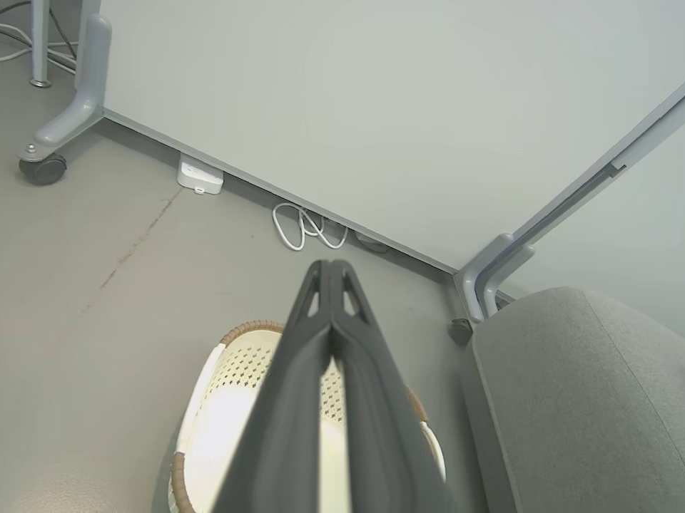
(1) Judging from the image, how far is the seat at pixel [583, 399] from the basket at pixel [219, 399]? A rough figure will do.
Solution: 51 centimeters.
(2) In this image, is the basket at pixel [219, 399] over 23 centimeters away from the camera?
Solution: Yes.
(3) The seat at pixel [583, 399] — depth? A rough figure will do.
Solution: 48 centimeters.
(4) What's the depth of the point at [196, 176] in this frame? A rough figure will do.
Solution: 75 centimeters.
